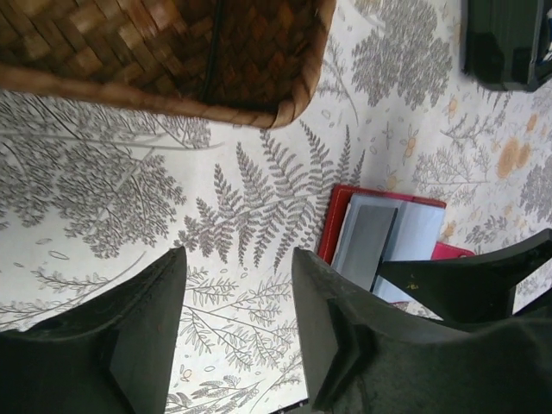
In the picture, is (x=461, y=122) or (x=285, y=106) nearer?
(x=285, y=106)

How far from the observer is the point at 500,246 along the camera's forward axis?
506 millimetres

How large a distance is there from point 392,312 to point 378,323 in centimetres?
1.0

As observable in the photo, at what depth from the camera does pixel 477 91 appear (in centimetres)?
35.4

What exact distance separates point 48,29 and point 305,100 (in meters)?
0.104

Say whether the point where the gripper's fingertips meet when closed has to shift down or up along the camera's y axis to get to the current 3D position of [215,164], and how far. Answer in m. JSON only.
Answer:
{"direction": "up", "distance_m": 0.044}

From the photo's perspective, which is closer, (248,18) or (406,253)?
(248,18)

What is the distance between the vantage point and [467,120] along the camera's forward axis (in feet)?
1.173

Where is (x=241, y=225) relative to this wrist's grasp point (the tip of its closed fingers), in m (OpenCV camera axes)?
(-0.007, -0.009, 0.077)

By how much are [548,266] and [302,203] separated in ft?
2.092

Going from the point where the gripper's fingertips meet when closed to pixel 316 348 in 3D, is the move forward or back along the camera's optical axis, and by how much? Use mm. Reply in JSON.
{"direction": "back", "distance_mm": 47}

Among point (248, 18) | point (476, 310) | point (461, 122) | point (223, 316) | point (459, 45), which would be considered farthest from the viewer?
point (461, 122)

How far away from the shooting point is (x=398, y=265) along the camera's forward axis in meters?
0.308

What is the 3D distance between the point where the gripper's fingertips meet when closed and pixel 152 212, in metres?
0.065

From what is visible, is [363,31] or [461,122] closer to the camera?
[363,31]

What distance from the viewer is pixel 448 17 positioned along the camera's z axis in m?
0.295

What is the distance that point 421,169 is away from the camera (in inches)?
13.11

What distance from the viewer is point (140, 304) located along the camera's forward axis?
8.3 cm

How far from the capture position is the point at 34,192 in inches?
5.89

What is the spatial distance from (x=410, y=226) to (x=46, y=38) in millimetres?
295

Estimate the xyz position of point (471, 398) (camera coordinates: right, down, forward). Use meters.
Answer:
(0.021, 0.020, 0.040)

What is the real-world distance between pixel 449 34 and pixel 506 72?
5.2 centimetres

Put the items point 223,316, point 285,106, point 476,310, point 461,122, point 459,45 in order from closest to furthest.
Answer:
point 285,106
point 223,316
point 476,310
point 459,45
point 461,122

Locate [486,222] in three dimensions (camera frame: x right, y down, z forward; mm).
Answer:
(247, 18, 455)

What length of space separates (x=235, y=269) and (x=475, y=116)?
0.282 meters

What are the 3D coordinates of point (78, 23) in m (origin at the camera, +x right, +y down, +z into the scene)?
(-0.079, -0.073, 0.142)

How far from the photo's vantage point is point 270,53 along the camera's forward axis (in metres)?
0.141
